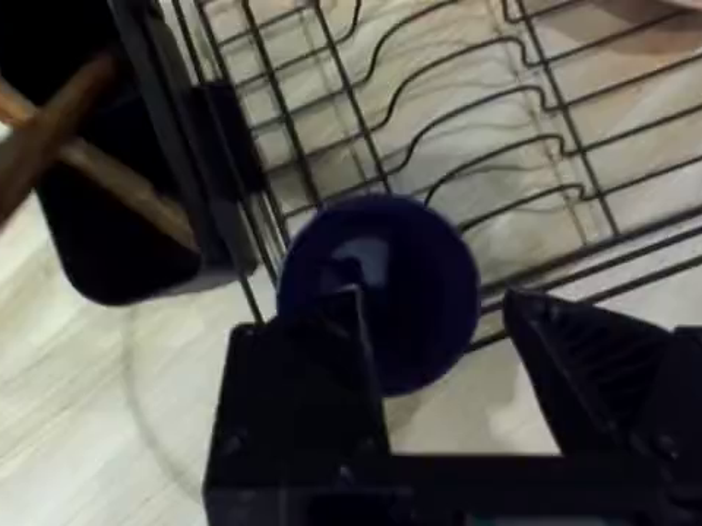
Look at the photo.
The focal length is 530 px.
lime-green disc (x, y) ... No lime-green disc in view
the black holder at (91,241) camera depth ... 21 centimeters
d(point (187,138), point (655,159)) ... 27 centimeters
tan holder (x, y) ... Can't see any tan holder
